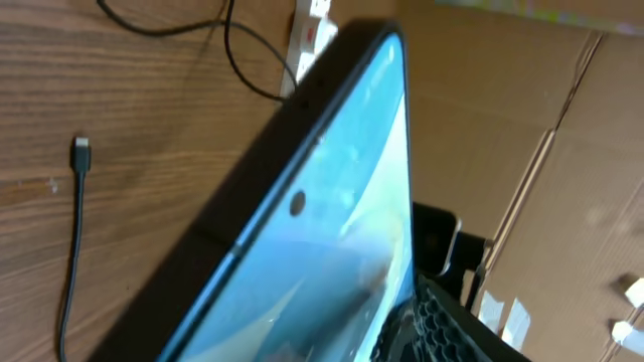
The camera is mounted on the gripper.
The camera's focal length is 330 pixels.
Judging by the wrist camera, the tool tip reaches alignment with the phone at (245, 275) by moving up.
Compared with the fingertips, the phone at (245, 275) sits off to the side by 0.010 metres to the left.
